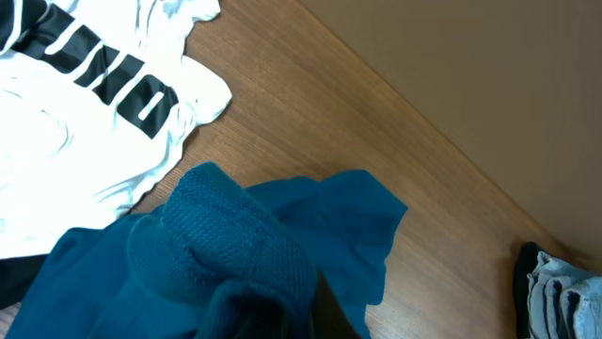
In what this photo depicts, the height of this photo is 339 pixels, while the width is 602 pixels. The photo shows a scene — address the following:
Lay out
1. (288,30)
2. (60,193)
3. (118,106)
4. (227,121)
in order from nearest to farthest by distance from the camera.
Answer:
(60,193) < (118,106) < (227,121) < (288,30)

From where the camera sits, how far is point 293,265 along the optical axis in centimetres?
7.9

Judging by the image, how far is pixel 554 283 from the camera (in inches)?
22.12

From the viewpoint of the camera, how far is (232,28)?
1.436 feet

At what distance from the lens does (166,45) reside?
0.371m

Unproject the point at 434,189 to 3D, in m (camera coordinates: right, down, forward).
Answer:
(0.242, 0.035, 0.557)

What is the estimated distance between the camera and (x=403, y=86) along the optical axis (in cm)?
54.6

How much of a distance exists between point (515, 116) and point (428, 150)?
14.5 centimetres

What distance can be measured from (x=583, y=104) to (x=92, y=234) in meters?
0.616

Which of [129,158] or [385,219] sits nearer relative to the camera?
[129,158]

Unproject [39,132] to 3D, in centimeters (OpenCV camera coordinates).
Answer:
(-25.1, -3.7, 28.8)

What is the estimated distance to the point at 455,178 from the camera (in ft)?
1.940

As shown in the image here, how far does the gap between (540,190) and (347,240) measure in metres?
0.448

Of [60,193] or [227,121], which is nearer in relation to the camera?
[60,193]

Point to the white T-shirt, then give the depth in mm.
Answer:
(85,104), 307 mm

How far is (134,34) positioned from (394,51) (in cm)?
37.4

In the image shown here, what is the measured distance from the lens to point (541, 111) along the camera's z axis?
0.455m

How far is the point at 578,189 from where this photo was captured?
548 millimetres
